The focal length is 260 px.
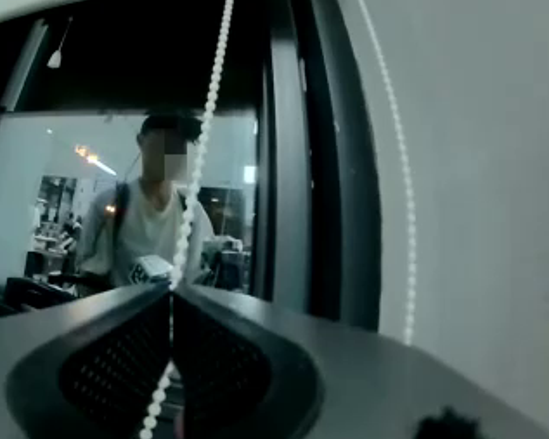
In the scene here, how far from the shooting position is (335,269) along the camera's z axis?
233mm

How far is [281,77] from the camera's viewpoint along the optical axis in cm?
27.5

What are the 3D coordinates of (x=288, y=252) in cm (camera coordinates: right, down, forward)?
(1.3, 3.1, 26.0)

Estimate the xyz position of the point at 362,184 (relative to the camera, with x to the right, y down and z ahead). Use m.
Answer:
(0.076, -0.027, 0.234)

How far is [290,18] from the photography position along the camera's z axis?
288 millimetres

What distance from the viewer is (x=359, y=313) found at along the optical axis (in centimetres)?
22.4

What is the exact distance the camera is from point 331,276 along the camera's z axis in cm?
23.8

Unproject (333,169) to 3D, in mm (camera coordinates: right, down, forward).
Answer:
(53, -43, 242)

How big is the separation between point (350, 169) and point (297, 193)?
0.187 feet

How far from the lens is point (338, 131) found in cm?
23.6

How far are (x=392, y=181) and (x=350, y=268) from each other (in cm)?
7.4

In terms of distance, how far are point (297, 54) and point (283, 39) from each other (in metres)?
0.028

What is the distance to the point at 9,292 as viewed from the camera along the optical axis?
23.6 centimetres

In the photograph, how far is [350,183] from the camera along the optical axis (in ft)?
0.764

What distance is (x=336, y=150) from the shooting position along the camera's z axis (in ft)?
0.771
